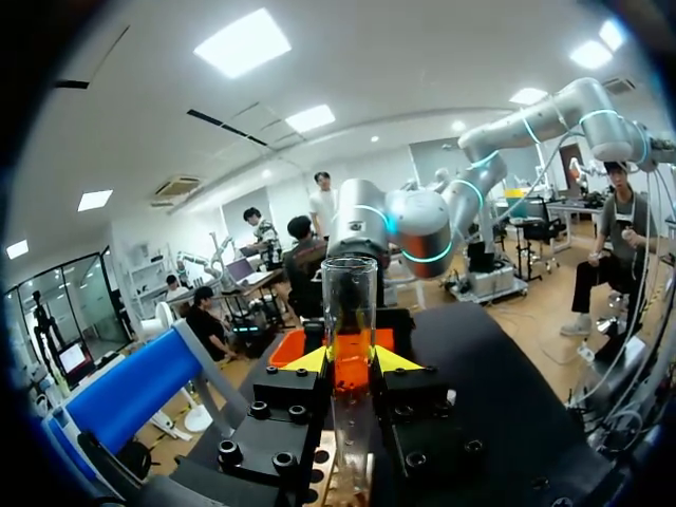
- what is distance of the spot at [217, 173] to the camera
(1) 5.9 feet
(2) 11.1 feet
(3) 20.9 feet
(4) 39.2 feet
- (2) 11.1 feet
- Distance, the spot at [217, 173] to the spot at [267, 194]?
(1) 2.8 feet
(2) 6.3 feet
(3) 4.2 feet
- (2) 6.3 feet
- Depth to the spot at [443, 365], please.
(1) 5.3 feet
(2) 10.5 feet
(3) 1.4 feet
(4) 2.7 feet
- (3) 1.4 feet
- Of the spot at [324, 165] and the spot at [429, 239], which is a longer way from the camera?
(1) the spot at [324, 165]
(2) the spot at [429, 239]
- (1) the spot at [324, 165]
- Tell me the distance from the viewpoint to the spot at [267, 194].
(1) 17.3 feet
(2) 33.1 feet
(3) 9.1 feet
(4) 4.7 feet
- (1) 17.3 feet
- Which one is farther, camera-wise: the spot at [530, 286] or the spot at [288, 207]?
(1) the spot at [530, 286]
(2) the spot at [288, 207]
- (2) the spot at [288, 207]
